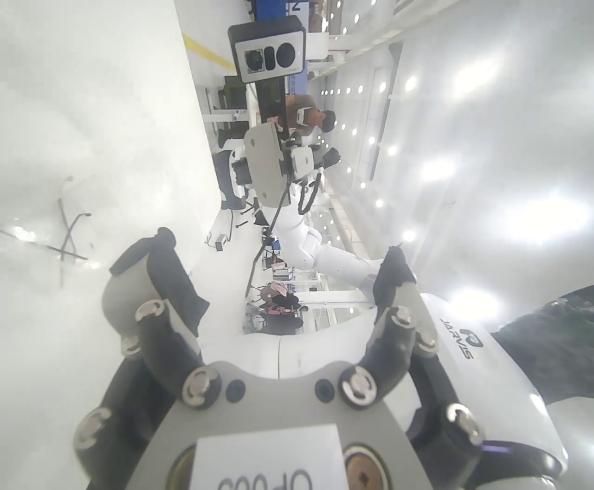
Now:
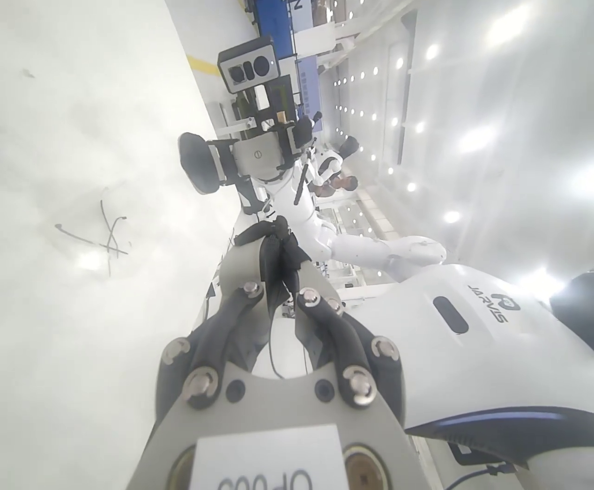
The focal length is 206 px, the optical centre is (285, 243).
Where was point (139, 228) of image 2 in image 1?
[105, 228]
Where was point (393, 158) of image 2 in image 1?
[366, 174]
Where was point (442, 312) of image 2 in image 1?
hidden
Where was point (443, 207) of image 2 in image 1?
[404, 226]
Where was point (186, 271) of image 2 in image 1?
hidden
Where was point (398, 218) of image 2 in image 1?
[365, 231]
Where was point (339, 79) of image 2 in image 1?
[327, 89]
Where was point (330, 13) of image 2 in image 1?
[326, 23]
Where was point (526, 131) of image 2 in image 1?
[477, 170]
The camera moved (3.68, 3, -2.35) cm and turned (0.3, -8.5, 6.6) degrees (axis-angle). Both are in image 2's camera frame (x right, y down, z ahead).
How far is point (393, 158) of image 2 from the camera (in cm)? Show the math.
Same point in image 1: (366, 174)
Lens distortion: small
Corrected for the turn = (366, 174) rotated by (-0.3, 8.5, -6.6) degrees = (394, 159)
Shift in x = 394 − 393 = 1 px, too small to triangulate
Estimated depth ≈ 530.7 cm
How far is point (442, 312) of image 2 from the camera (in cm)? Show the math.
Same point in image 1: hidden, so can't triangulate
Estimated depth ≈ 35.3 cm
